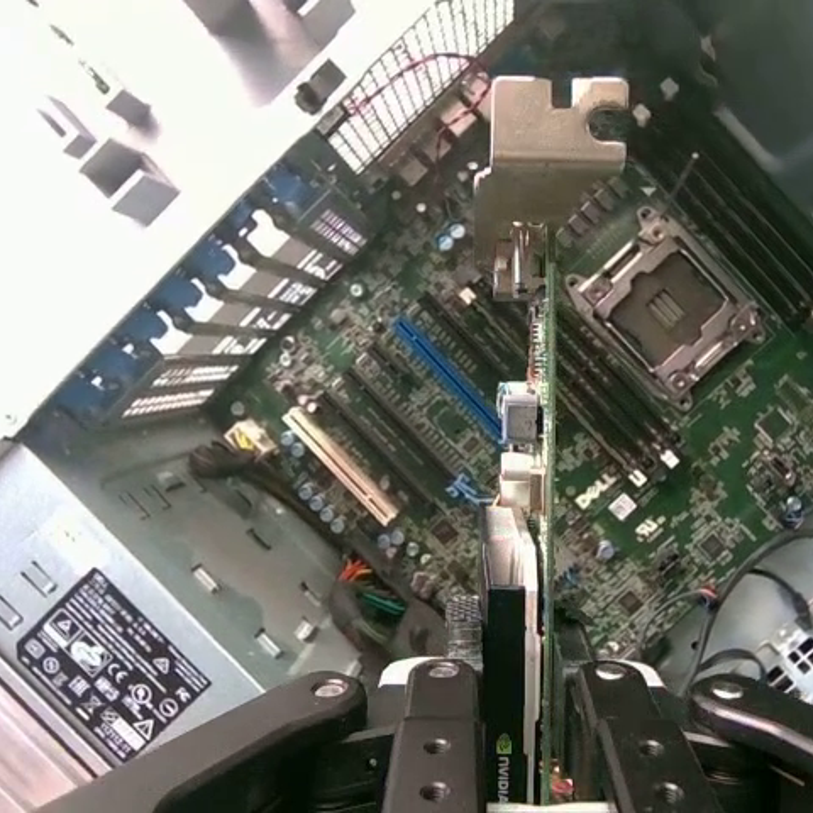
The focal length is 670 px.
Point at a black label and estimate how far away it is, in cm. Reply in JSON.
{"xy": [114, 651], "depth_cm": 25.6}
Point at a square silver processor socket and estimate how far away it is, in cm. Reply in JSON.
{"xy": [669, 305], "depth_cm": 37.7}
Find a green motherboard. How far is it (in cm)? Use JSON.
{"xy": [756, 425], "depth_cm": 38.3}
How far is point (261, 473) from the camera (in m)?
0.387
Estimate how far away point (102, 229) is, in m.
0.404
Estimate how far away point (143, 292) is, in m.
0.240
